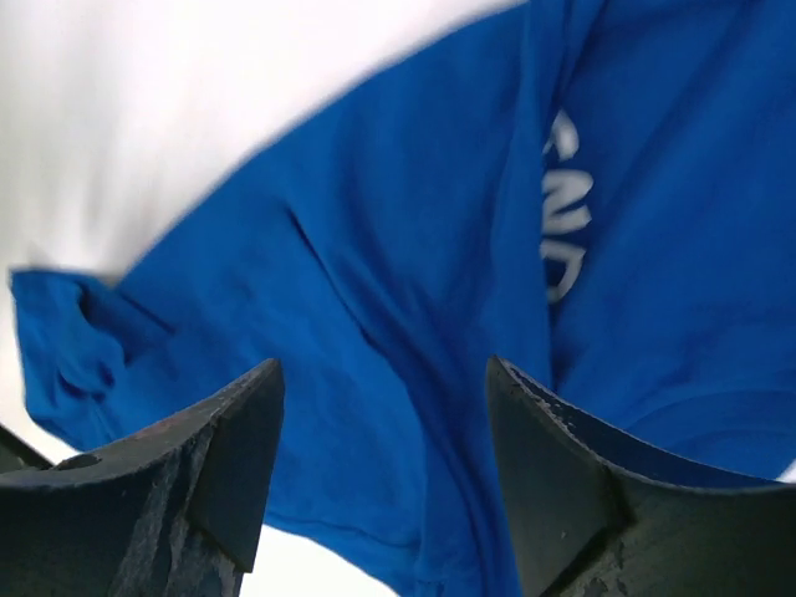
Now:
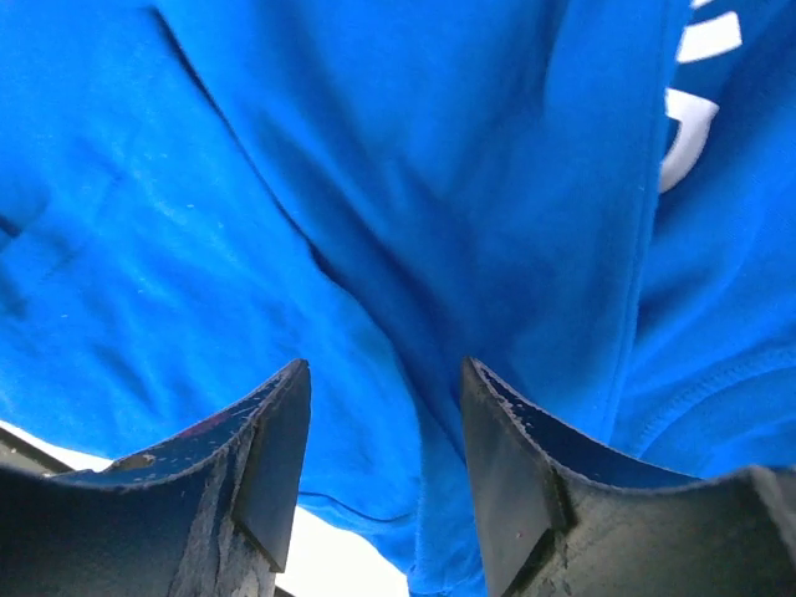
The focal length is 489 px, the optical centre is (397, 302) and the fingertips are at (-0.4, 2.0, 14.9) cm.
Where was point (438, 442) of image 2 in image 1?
[441, 472]
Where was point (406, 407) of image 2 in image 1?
[418, 442]
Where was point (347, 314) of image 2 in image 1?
[384, 378]
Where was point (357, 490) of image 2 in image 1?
[381, 520]
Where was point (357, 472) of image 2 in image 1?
[385, 500]
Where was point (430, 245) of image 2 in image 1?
[435, 335]
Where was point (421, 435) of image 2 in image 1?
[428, 465]
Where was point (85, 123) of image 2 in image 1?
[233, 266]
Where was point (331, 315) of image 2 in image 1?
[374, 380]
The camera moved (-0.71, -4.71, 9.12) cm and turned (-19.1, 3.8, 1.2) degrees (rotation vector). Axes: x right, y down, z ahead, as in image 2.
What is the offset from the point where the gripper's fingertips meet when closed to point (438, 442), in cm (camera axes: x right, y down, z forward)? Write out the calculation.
In image 1: (441, 472)
Lens distortion: small
Without the rotation = (441, 472) rotated by (19.1, -3.8, -1.2) degrees = (408, 302)
Parallax in y = 302 − 442 = -140 px
Pixels from centre = 302 − 302 = 0 px
Depth = (focal length × move down − pixels from centre × move ahead) / parallax = (489 × (-4.71) − 0 × 9.12) / (-140) = (-2303.19 − 0) / (-140) = -2303.19 / (-140) = 16.5 cm
Right of the camera = (x − centre x) × depth / focal length = (438 − 397) × 16.5 / 489 = 1.4 cm
Down from the camera = (y − centre y) × depth / focal length = (442 − 302) × 16.5 / 489 = 4.7 cm
From the fingertips = (right, down, depth) − fingertips = (1.4, 4.7, 16.5) − (-0.4, 2.0, 14.9) = (1.8, 2.7, 1.6) cm
Would the fingertips close on that exact spot? no
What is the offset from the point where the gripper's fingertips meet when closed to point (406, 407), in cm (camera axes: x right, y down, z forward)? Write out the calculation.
In image 1: (418, 442)
Lens distortion: small
Without the rotation = (418, 442) rotated by (19.1, -3.8, -1.2) degrees = (386, 275)
Parallax in y = 275 − 407 = -132 px
Pixels from centre = 275 − 302 = -27 px
Depth = (focal length × move down − pixels from centre × move ahead) / parallax = (489 × (-4.71) − (-27) × 9.12) / (-132) = (-2303.19 − (-246.24)) / (-132) = -2056.95 / (-132) = 15.6 cm
Right of the camera = (x − centre x) × depth / focal length = (406 − 397) × 15.6 / 489 = 0.3 cm
Down from the camera = (y − centre y) × depth / focal length = (407 − 302) × 15.6 / 489 = 3.3 cm
From the fingertips = (right, down, depth) − fingertips = (0.3, 3.3, 15.6) − (-0.4, 2.0, 14.9) = (0.7, 1.3, 0.7) cm
Would the fingertips close on that exact spot? maybe
